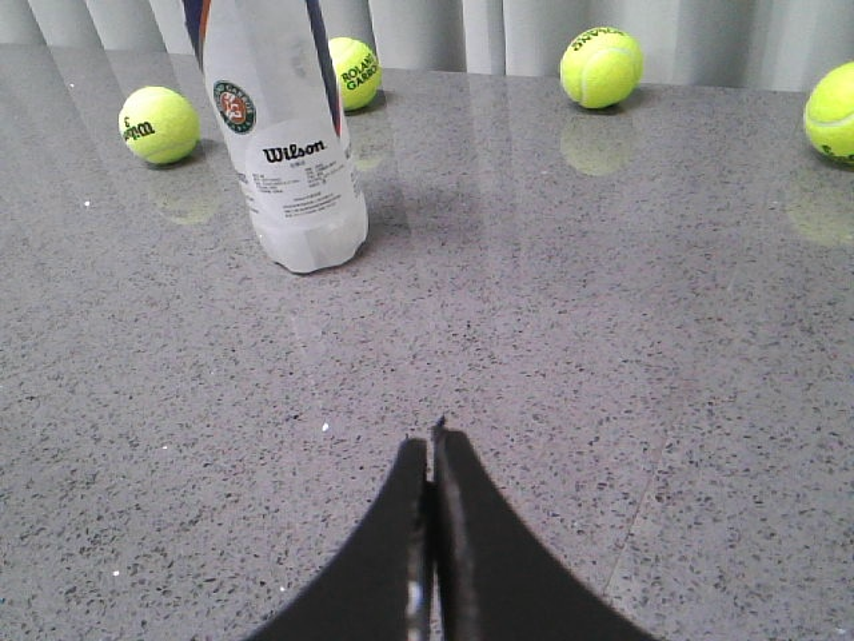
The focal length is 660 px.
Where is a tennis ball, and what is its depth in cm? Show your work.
Pixel: (603, 60)
Endpoints: (561, 67), (642, 67)
Span in pixels = 642 - 561 = 81 px
Real span ~ 6.8 cm
Distance from the camera = focal length * real span / span in pixels = 660 * 6.8 / 81 = 55.4 cm
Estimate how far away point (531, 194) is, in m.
0.484
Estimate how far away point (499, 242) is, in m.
0.438
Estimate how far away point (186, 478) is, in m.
0.307
